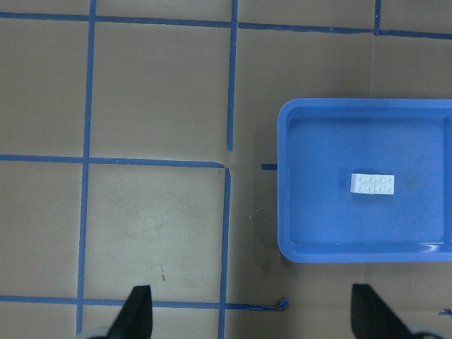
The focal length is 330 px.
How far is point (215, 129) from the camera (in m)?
0.560
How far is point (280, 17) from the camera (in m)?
0.563
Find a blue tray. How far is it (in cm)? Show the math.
Location: (332, 139)
Edges: (364, 99), (364, 261)
Span in the image = 261 - 99 = 162 px
Actual span ≈ 26.3 cm
Distance = focal length × actual span / span in the image = 330 × 26.3 / 162 = 53.6 cm
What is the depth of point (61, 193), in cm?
55.5
